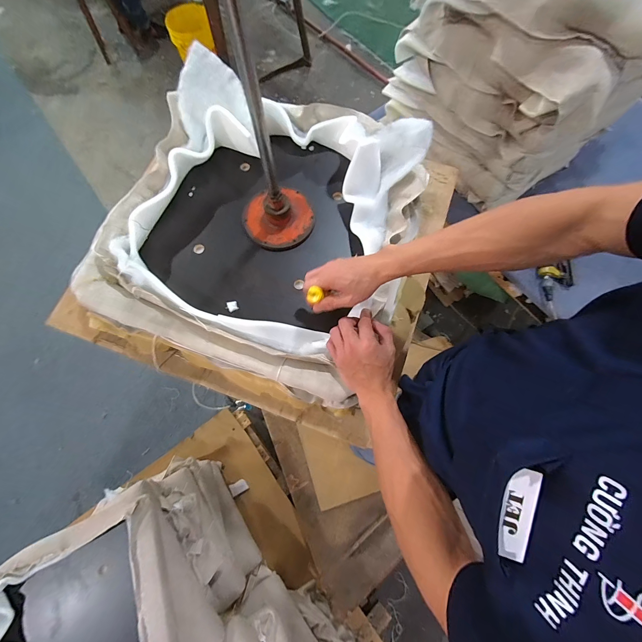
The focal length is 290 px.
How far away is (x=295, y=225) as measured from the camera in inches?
23.47

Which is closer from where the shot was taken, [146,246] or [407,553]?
[407,553]

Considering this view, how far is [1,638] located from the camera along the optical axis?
2.004 ft

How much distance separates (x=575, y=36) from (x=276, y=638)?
1.559 metres

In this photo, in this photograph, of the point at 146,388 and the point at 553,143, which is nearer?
the point at 553,143

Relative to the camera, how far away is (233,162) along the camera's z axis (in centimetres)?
65.9

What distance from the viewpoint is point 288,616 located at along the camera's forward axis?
0.912m

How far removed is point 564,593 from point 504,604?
0.046m

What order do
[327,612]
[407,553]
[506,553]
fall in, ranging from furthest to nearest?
[327,612] → [407,553] → [506,553]

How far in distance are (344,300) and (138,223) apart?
0.428 metres

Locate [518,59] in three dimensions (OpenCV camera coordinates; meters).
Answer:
(0.449, -0.592, 0.662)

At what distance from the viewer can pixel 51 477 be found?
55.26 inches

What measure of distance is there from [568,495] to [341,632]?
54.64 inches

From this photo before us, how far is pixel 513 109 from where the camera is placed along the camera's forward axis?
73.7 centimetres

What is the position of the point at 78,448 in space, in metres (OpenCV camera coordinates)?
(-1.212, 0.638, 1.457)

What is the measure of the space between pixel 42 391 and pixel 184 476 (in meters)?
1.143

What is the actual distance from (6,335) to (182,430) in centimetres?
128.9

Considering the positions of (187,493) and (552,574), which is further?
(187,493)

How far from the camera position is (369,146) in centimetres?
53.6

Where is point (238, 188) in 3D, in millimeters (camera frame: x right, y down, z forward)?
(-185, -296, 650)

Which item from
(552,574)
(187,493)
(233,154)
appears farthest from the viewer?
(187,493)

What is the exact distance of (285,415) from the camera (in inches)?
21.69

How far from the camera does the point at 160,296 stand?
0.523 metres
